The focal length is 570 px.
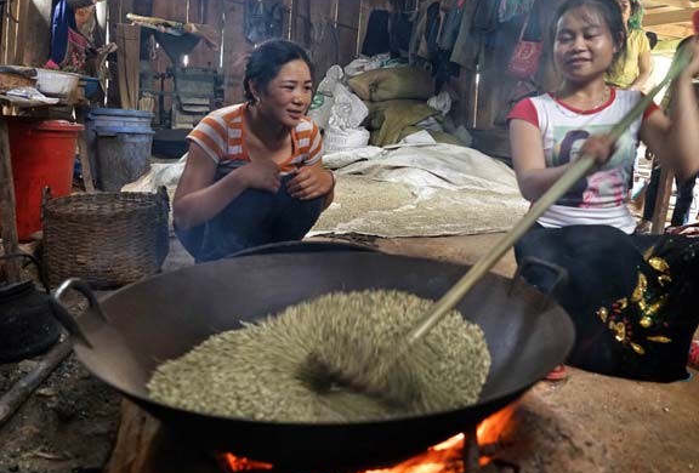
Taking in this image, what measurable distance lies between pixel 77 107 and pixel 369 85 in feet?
11.0

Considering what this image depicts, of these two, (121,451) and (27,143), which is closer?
(121,451)

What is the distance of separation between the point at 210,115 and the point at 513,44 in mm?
4522

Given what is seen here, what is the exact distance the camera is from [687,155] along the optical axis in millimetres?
1676

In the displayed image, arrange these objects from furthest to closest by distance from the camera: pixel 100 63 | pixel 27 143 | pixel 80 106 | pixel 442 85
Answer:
pixel 442 85
pixel 100 63
pixel 80 106
pixel 27 143

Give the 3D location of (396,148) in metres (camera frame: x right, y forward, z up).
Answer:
(0.47, 5.70, 0.88)

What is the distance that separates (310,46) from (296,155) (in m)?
5.85

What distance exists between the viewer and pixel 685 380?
72.8 inches

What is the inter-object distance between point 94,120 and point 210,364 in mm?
4006

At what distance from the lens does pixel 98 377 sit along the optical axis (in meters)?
0.78

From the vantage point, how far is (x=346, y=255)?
4.54ft

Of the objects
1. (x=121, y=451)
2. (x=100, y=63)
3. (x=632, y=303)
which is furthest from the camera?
(x=100, y=63)

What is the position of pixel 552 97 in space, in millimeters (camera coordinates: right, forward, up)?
(650, 1833, 444)

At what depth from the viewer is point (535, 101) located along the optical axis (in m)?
1.81

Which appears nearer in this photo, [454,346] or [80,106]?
[454,346]

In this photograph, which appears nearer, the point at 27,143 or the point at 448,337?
the point at 448,337

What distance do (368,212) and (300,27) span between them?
4.63m

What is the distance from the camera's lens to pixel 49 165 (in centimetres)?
300

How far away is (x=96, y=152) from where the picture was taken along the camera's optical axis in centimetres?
458

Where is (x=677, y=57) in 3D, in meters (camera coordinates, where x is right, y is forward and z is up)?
(0.84, 1.46, 0.46)

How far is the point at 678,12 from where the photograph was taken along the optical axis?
6296 mm

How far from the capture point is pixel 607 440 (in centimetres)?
150

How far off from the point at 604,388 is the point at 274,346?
111 centimetres
